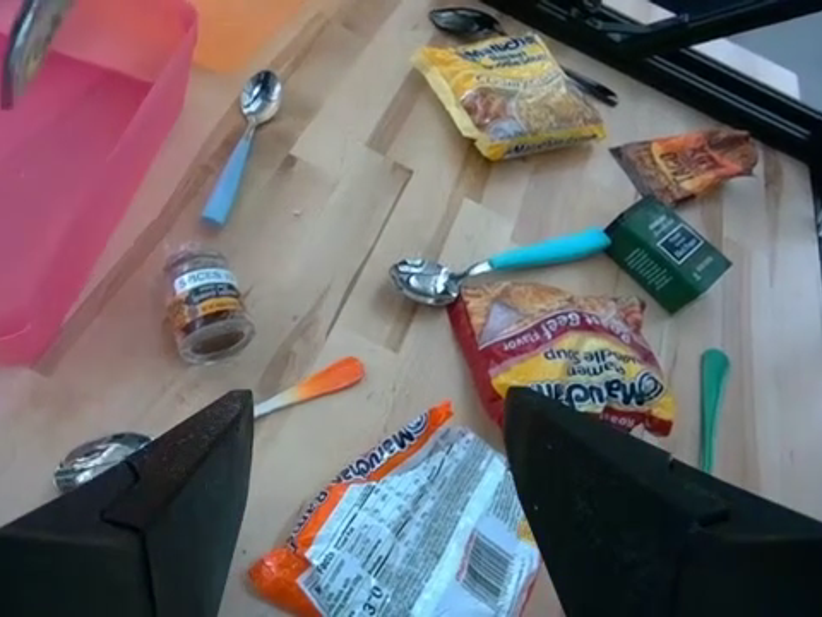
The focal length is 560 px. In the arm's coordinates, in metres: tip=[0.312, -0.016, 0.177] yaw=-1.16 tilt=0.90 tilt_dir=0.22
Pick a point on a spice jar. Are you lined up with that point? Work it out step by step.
Spice jar: at (206, 309)
Where the gripper would land if lowered straight down: (258, 547)
Error right in the picture ≈ -0.038 m
Error up in the picture ≈ 0.107 m
Picture right, in the arm's axes = (cos(yaw), sin(yaw)) = (cos(-1.16), sin(-1.16)) = (0.399, -0.917)
Picture up, in the arm's axes = (-sin(yaw), cos(yaw)) = (0.917, 0.399)
Move = error right × picture right + error up × picture up = -0.038 × (0.399, -0.917) + 0.107 × (0.917, 0.399) = (0.083, 0.078) m
Goal = tip + move = (0.312, -0.016) + (0.083, 0.078) = (0.395, 0.062) m
Distance to move = √(0.083² + 0.078²) = 0.114 m
Lined up (within 0.02 m)? 0.114 ≥ 0.02, so no
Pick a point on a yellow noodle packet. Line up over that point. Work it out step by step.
Yellow noodle packet: at (509, 96)
Where the gripper would land if lowered straight down: (258, 547)
Error right in the picture ≈ 0.176 m
Error up in the picture ≈ 0.341 m
Picture right, in the arm's axes = (cos(yaw), sin(yaw)) = (cos(-1.16), sin(-1.16)) = (0.399, -0.917)
Picture up, in the arm's axes = (-sin(yaw), cos(yaw)) = (0.917, 0.399)
Move = error right × picture right + error up × picture up = 0.176 × (0.399, -0.917) + 0.341 × (0.917, 0.399) = (0.383, -0.025) m
Goal = tip + move = (0.312, -0.016) + (0.383, -0.025) = (0.695, -0.041) m
Distance to move = √(0.383² + (-0.025)²) = 0.384 m
Lined up before moving (within 0.02 m)? 0.384 ≥ 0.02, so no
